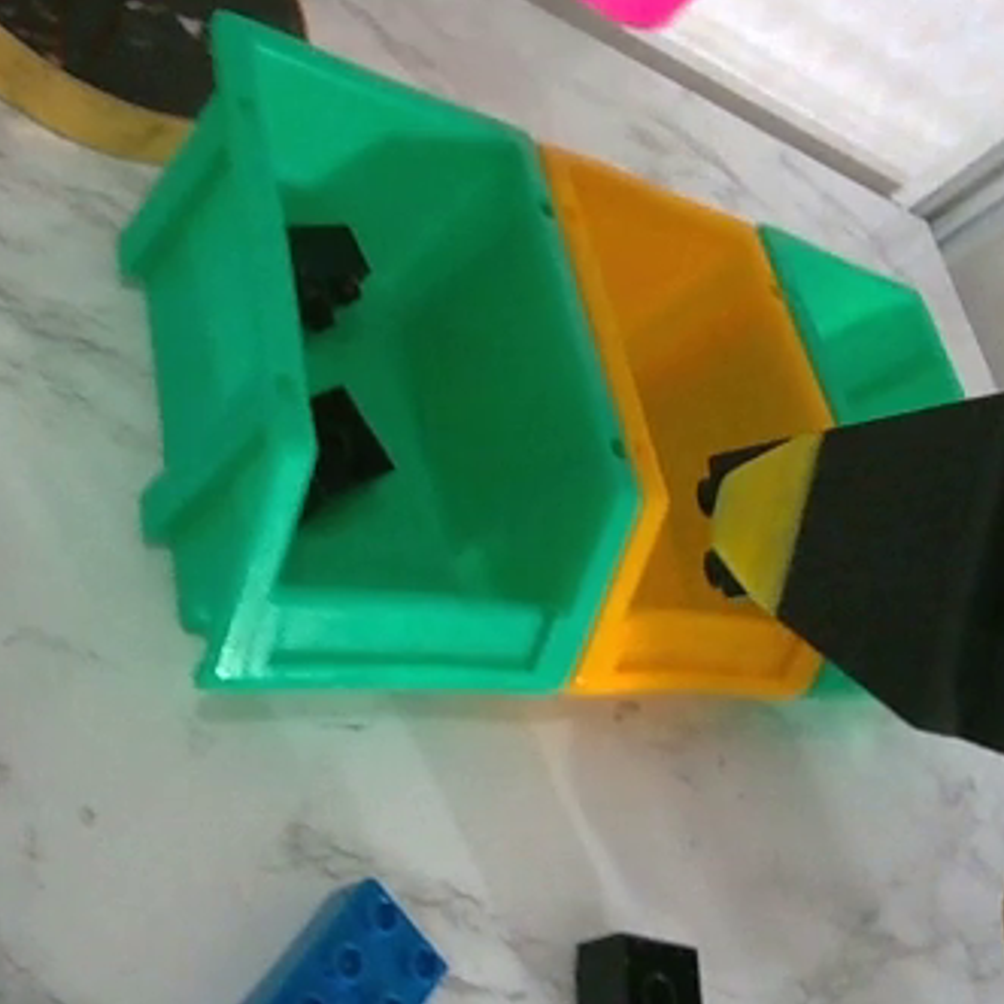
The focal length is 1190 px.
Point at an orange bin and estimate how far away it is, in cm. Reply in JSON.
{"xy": [705, 359], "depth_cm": 47.1}
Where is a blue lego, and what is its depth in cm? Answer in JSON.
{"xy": [356, 978], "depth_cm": 28.2}
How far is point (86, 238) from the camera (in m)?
0.368
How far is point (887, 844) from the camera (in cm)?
47.1
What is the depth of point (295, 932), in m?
0.304
